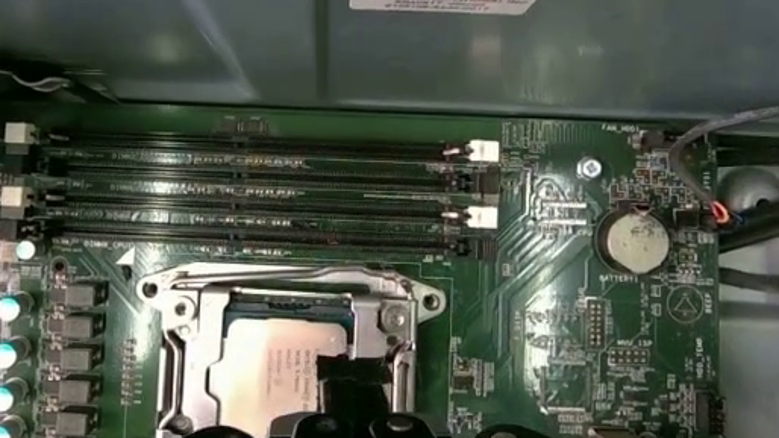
In 'from the camera, the cpu @ (262,361) is on the ___ of the coin battery @ (632,241)', which option is correct, left or right?
A) right
B) left
B) left
If the cpu @ (262,361) is struck on the side facing toward the coin battery @ (632,241), which way does it get knocked from the camera's view, left or right?
A) left
B) right
A) left
